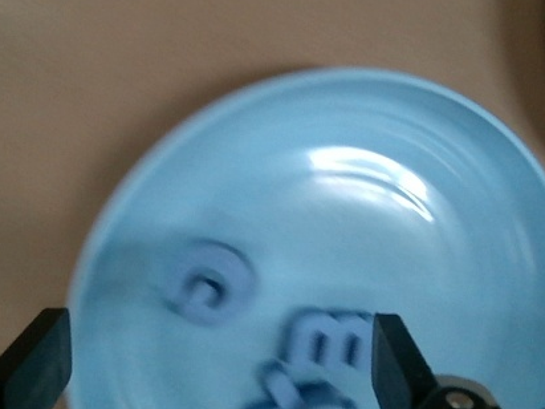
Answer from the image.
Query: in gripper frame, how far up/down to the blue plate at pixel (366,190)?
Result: Up: 3.9cm
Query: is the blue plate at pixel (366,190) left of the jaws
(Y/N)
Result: N
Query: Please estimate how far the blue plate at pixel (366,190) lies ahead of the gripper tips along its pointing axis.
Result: About 4.5cm
